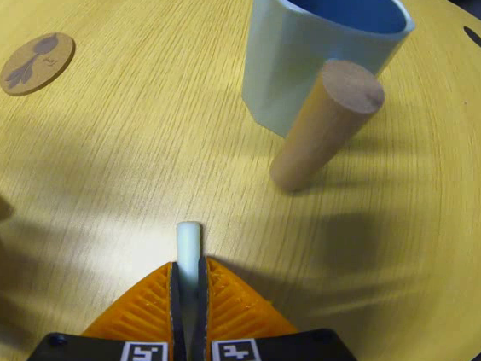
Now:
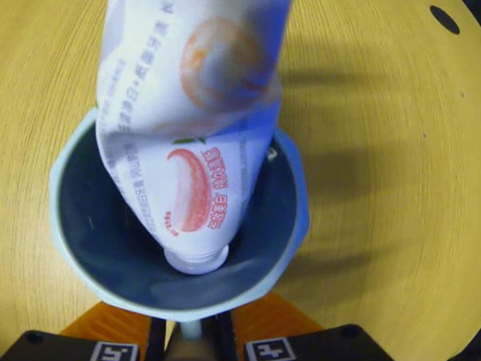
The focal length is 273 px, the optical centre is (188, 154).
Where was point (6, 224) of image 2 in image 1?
[94, 104]
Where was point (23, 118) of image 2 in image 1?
[141, 28]
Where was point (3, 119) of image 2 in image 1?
[118, 29]
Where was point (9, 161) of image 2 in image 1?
[118, 55]
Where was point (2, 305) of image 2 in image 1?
[40, 198]
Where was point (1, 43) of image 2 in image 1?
out of view
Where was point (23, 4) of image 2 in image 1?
out of view
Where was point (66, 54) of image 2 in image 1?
out of view
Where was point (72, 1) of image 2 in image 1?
out of view
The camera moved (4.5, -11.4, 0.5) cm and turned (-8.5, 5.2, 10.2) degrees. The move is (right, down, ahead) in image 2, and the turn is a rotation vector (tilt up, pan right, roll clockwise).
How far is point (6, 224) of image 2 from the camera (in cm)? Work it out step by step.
In image 1: (94, 104)
Lens distortion: too large to triangulate
Depth by eye ≈ 16.8 cm
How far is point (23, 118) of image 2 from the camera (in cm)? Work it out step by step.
In image 1: (141, 28)
Lens distortion: too large to triangulate
Depth by eye ≈ 18.7 cm
